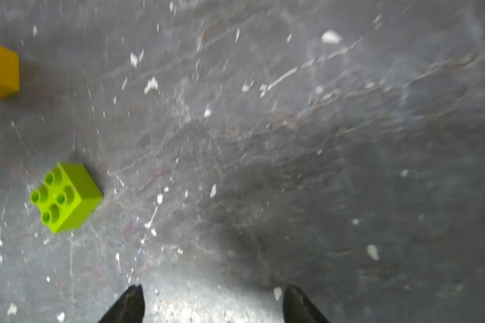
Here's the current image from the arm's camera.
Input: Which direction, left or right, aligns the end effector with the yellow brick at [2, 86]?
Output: Left, as far as I can tell.
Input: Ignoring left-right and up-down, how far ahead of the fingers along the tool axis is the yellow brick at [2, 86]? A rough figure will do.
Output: That'd be 0.13 meters.
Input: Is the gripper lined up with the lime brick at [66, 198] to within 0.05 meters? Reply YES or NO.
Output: NO
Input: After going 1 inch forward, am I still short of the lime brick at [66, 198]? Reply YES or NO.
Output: YES
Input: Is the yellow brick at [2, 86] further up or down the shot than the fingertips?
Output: In the shot, the yellow brick at [2, 86] appears further up.
